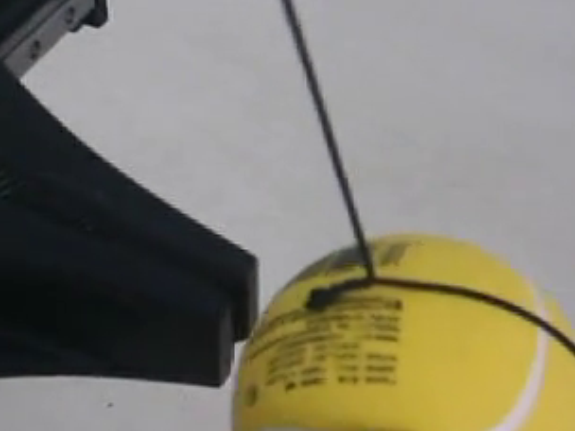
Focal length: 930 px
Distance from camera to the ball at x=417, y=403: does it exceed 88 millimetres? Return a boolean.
true
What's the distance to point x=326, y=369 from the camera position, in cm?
11.8 centimetres
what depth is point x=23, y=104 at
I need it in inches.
6.6 inches
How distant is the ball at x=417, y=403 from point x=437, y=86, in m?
0.434 metres
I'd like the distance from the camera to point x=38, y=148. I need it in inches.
6.4 inches
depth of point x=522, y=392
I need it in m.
0.115 metres
